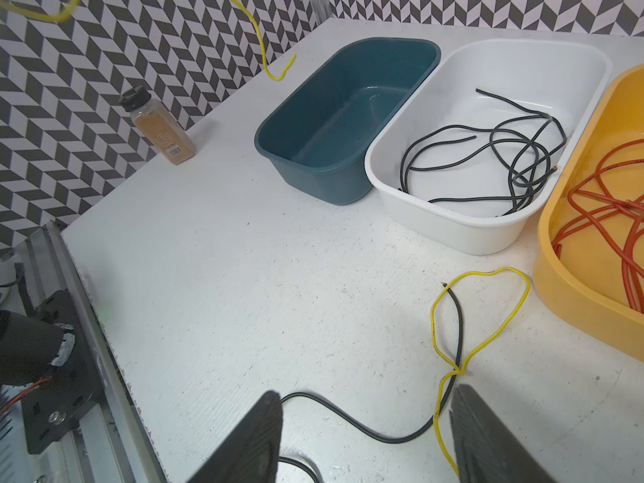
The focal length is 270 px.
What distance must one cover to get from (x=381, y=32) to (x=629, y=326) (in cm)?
66.4

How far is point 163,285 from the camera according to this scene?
38.9 centimetres

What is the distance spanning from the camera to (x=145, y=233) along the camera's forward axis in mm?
472

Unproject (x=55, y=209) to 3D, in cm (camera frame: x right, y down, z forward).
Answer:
(-48.9, -5.3, 56.9)

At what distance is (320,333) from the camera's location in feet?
0.885

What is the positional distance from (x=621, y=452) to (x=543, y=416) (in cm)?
4.2

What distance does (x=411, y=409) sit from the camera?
0.202 metres

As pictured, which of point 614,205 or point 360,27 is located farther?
point 360,27

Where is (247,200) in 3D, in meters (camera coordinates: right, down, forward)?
(-0.108, -0.057, 0.428)

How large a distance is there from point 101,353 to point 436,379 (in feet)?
1.260

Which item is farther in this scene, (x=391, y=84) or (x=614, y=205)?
(x=391, y=84)

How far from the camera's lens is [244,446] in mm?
68

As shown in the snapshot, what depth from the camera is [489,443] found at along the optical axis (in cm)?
6.0

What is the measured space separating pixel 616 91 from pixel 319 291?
33.6 centimetres

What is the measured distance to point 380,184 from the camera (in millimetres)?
253

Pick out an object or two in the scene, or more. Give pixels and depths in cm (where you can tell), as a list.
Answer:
- orange-red cables (629, 204)
- spice jar (161, 130): 48.6 cm
- loose black cable (395, 441)
- black cables (526, 175)

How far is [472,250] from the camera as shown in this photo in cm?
24.5

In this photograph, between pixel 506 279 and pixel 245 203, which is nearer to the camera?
pixel 506 279
